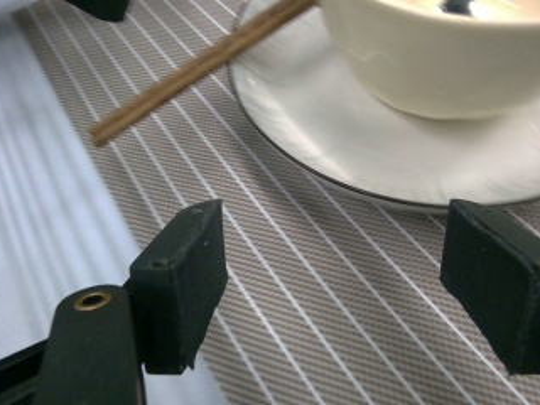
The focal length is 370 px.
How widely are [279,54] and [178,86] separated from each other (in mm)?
60

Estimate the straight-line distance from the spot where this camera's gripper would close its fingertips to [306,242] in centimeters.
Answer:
3.8

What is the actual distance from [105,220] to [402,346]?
0.136 metres

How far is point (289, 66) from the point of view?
0.607 ft

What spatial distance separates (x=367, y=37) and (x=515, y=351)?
0.097 metres

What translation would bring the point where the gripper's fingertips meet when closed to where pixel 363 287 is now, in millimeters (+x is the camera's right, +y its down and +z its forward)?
(16, 25, 24)

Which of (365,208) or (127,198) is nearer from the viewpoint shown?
(365,208)

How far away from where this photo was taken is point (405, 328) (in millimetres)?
125

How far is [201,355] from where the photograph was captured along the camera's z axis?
13.5 centimetres

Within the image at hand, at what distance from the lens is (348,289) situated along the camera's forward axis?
13.6cm

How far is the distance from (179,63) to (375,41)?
138 mm

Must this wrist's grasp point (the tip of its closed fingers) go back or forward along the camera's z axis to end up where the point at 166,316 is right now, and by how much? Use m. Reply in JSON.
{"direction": "back", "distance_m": 0.042}

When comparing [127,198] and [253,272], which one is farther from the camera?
[127,198]

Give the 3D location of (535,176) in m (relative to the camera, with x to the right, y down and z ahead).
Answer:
(0.100, -0.010, 0.129)

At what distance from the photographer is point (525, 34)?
0.087 metres

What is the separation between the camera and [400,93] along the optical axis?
5.16 inches

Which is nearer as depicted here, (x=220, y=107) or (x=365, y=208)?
(x=365, y=208)

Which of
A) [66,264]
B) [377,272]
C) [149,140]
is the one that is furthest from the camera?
[149,140]

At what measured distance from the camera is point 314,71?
0.602 ft

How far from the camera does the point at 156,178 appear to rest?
178 millimetres

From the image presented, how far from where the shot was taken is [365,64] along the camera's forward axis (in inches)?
5.13

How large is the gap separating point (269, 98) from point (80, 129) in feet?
0.349

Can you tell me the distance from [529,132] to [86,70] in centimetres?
23.9

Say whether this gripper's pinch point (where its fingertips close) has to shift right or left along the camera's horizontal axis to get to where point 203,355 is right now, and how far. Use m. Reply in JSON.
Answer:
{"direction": "left", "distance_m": 0.043}

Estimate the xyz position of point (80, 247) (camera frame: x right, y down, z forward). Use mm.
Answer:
(-82, 19, 167)

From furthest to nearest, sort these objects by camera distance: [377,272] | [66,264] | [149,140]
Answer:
[149,140] > [66,264] > [377,272]

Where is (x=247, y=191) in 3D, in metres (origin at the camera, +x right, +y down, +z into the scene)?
(-0.010, -0.005, 0.165)
